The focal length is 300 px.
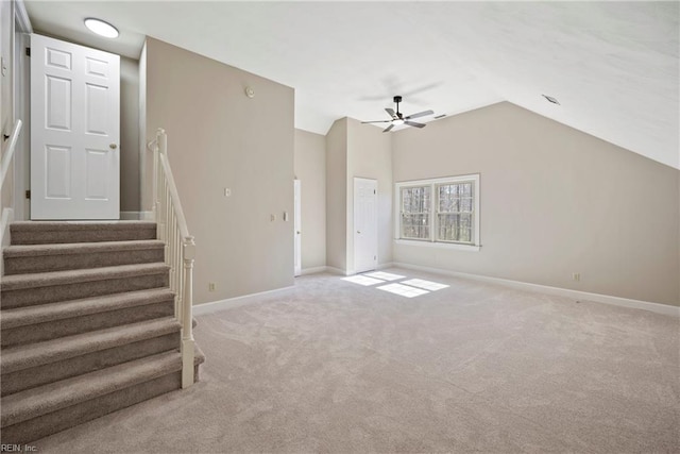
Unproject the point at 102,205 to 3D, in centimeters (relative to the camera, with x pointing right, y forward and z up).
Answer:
(-281, 350, 25)

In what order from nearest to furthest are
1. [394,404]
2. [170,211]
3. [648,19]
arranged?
1. [648,19]
2. [394,404]
3. [170,211]

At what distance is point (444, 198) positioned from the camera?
249 inches

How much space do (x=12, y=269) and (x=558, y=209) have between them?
6533 millimetres

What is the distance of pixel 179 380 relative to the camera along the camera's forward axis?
7.23 ft

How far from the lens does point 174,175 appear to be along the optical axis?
368 centimetres

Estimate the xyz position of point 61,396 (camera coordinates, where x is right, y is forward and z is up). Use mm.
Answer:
(-1646, 1744, -997)

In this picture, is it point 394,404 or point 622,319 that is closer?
point 394,404

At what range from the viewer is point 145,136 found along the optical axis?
352cm

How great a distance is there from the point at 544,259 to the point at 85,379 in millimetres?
5921

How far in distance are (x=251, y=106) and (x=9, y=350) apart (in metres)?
3.63

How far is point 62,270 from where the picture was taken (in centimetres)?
236

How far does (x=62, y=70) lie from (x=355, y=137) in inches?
182

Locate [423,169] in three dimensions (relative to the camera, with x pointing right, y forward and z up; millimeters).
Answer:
(1856, 6578, 1277)

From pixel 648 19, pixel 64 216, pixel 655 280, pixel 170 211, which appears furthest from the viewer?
pixel 655 280

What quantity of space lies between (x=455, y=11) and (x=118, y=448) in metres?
3.53

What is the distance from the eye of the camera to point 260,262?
176 inches

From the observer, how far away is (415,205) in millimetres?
6879

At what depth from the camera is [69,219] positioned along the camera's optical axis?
3.36 m

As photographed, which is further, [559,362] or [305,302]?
[305,302]

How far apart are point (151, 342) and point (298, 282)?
341cm

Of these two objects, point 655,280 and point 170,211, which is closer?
point 170,211

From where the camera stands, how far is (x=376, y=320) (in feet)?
12.0
